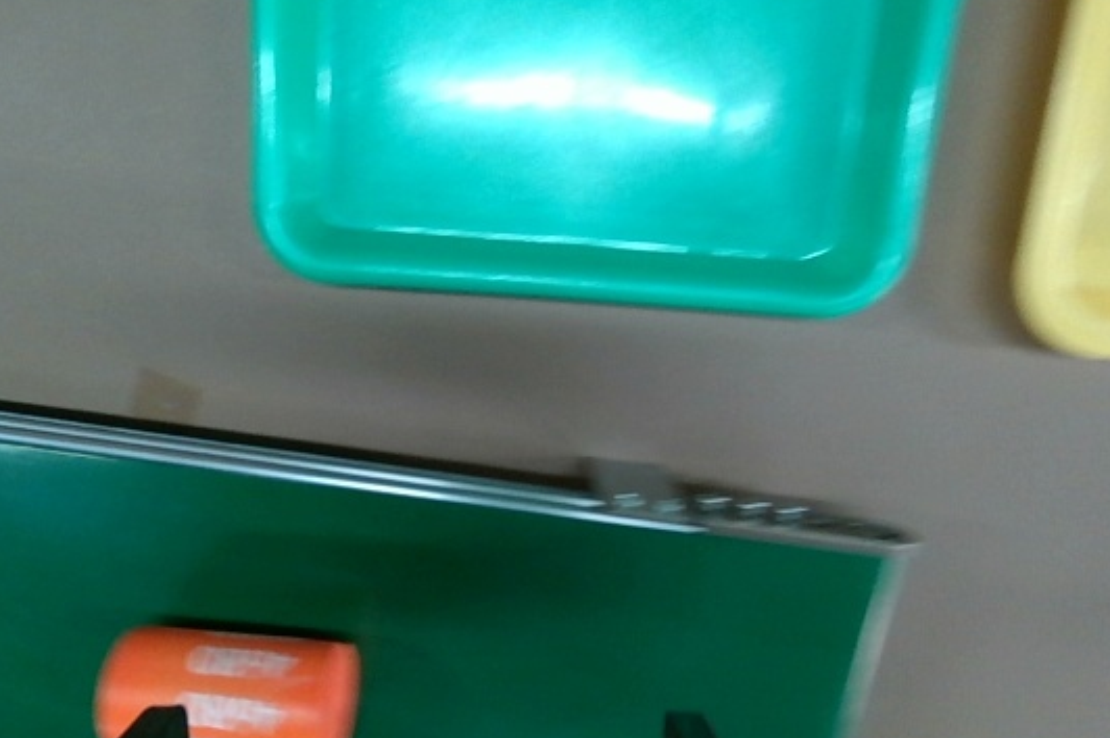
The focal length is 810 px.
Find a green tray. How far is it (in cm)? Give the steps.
Position in the image: (670, 121)
Edges: (255, 125), (935, 125)
Apparent span = 935 − 255 = 680 px
Actual span ≈ 25.2 cm
Distance = focal length × actual span ÷ apparent span = 810 × 25.2 ÷ 680 = 30.0 cm
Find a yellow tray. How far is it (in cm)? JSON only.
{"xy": [1081, 263], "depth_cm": 32.2}
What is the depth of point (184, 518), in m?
0.30
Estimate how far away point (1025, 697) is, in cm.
37.7
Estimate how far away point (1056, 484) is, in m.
0.35
